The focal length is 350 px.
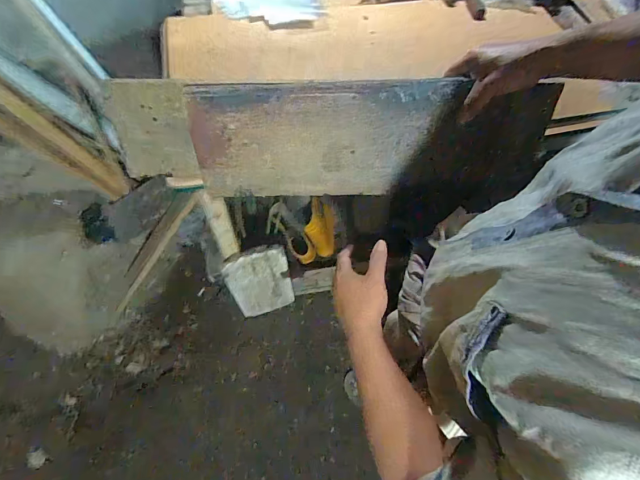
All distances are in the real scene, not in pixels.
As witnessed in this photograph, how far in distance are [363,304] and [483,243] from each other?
7.10 inches

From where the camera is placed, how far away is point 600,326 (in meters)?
0.19

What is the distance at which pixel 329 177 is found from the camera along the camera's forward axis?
59.9cm

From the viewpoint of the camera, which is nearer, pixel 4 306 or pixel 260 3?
pixel 260 3

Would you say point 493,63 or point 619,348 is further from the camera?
point 493,63

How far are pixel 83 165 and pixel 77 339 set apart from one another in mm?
708

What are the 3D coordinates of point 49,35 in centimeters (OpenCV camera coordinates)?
(-84.2, -63.7, 109.7)

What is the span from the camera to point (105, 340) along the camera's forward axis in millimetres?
1474

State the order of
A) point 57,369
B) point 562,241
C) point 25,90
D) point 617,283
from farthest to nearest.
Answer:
point 57,369 → point 25,90 → point 562,241 → point 617,283

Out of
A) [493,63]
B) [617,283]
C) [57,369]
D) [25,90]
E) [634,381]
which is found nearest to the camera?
[634,381]

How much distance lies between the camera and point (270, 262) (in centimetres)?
107.7

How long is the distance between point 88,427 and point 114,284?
0.56m

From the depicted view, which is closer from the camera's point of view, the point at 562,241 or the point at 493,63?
the point at 562,241

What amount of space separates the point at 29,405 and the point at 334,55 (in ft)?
5.67

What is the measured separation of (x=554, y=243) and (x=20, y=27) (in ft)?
4.84

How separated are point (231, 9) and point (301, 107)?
2.085ft

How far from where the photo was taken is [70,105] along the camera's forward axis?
1260 millimetres

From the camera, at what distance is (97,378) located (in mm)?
1378

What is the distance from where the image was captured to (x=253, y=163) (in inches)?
23.15

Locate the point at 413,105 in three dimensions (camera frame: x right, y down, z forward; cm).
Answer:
(13.7, -19.8, 51.9)

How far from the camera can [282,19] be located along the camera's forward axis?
0.92m

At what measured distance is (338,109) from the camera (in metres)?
0.53

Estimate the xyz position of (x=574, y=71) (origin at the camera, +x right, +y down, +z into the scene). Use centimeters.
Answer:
(32.4, -21.4, 45.2)
